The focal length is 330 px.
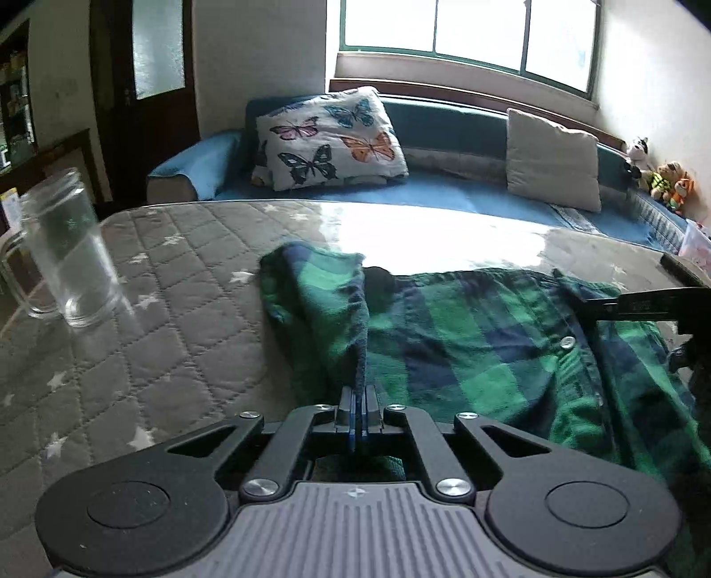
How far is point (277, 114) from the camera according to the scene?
134.6 centimetres

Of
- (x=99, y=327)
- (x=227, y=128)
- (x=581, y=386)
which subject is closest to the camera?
(x=581, y=386)

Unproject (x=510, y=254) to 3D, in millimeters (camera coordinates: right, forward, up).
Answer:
(184, 367, 71)

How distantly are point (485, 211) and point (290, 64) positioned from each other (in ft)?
4.319

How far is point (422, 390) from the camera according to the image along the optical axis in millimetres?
222

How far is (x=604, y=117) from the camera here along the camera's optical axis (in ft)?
5.741

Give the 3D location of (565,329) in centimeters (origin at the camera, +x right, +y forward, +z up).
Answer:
(18.9, 25.9, -1.5)

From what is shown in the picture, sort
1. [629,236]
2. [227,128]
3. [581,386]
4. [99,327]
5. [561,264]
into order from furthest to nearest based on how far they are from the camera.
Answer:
[227,128], [629,236], [561,264], [99,327], [581,386]

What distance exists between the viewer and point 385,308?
27.4cm

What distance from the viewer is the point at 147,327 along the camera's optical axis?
0.254 metres

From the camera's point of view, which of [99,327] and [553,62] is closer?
[99,327]

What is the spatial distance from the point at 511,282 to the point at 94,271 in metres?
0.419

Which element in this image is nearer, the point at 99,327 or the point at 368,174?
the point at 99,327

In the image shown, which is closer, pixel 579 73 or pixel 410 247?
pixel 410 247

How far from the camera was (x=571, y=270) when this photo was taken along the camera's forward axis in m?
0.350

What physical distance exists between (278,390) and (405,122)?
5.468 ft

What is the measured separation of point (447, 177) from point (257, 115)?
1.060m

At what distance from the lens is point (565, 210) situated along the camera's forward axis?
4.693 ft

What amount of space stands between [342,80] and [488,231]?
6.226 ft

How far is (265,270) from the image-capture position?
0.308m

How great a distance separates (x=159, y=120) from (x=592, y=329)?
8.426ft

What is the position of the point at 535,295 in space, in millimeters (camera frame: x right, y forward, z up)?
(177, 298, 17)

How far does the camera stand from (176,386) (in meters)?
0.212
